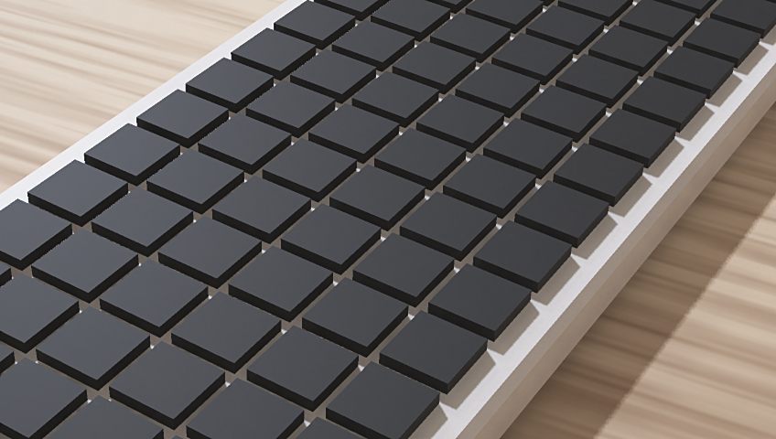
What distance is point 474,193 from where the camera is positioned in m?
0.35

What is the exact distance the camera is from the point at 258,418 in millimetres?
285

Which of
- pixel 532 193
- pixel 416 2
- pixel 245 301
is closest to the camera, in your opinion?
pixel 245 301

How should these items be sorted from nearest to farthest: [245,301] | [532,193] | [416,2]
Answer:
[245,301] → [532,193] → [416,2]

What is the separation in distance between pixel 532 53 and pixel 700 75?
0.04 m

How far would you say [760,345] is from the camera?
0.33m

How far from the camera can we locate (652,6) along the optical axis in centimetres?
42.0

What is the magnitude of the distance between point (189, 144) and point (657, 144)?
11.3 cm

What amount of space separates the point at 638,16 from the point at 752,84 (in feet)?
0.13

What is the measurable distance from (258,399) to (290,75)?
11.9cm

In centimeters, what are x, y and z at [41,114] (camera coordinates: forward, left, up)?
(39.7, 9.1, 2.8)

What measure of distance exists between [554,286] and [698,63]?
10.2 cm

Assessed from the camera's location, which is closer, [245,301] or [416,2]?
[245,301]

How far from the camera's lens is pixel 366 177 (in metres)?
0.35

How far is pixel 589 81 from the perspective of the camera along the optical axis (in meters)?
0.39

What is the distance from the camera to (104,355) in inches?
11.73

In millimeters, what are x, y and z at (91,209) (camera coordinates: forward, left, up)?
(336, 67, 2)

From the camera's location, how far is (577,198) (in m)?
0.35

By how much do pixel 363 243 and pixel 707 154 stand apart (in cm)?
9.6

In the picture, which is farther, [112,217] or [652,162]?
[652,162]

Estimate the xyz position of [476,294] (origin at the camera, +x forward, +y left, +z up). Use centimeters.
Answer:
(31.7, -1.9, -1.6)

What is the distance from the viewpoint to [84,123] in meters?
0.39
